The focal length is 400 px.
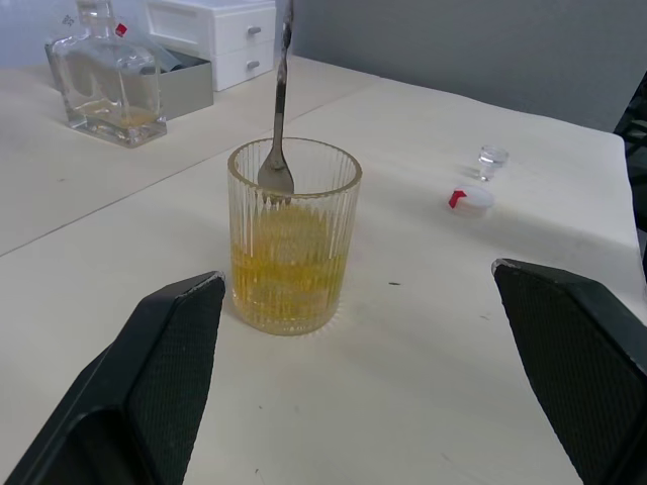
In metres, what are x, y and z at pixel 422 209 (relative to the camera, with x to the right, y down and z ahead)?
(0.089, -0.026, 0.365)

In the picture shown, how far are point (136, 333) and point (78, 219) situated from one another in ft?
0.93

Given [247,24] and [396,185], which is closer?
[396,185]

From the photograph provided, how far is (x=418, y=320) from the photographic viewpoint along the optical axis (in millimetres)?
256

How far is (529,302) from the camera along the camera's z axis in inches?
3.41

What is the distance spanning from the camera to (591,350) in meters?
0.07

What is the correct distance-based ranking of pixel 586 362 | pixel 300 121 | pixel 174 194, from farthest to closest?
1. pixel 300 121
2. pixel 174 194
3. pixel 586 362

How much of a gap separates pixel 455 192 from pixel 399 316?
0.553ft

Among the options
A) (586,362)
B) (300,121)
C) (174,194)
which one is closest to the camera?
(586,362)

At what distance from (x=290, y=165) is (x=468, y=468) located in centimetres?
17.7

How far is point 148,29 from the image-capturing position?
57.2 centimetres

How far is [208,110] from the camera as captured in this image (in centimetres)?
51.0

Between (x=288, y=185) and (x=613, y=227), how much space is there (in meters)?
0.34

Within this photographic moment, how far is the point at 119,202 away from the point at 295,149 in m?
0.18

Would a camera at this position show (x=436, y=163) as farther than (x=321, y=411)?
Yes

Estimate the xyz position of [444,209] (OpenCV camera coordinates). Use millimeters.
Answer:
(110, -26, 369)

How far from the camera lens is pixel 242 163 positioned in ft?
0.71

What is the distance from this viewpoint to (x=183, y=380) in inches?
2.85

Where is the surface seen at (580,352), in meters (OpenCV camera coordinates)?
(0.045, 0.020, 0.069)

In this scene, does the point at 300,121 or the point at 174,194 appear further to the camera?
the point at 300,121

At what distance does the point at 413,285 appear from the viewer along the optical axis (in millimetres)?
282

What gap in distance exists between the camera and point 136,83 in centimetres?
38.1

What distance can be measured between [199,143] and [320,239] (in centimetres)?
28.3
